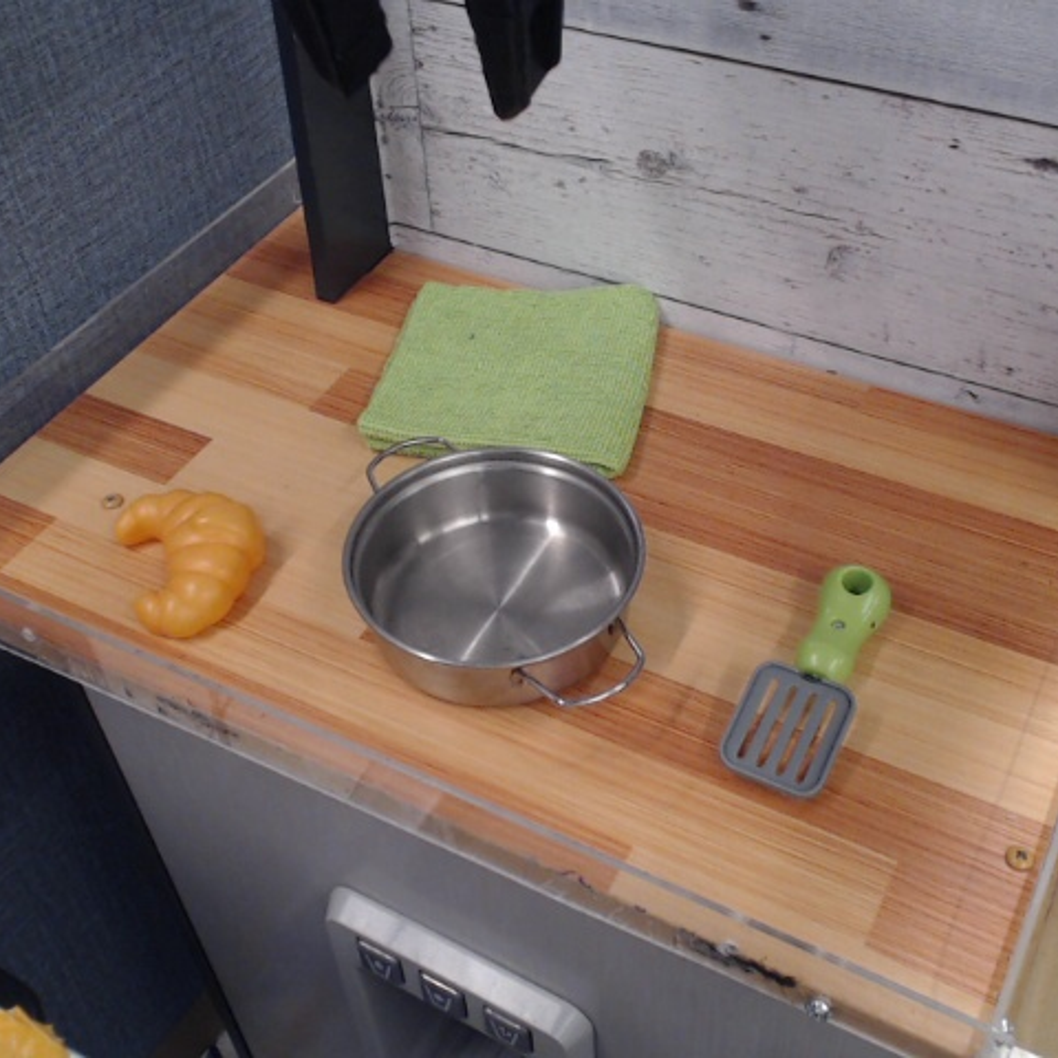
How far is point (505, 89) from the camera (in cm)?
36.9
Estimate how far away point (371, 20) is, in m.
0.402
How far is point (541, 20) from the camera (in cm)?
37.4
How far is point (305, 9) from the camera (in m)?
0.380
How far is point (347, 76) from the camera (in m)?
0.399
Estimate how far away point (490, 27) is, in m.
0.353
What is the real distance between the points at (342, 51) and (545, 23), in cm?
6.3
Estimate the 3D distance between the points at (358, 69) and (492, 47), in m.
0.062
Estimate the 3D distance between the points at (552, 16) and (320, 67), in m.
0.074
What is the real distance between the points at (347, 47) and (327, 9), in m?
0.014
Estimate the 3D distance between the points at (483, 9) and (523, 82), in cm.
2.4
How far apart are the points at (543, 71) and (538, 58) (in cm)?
0.5
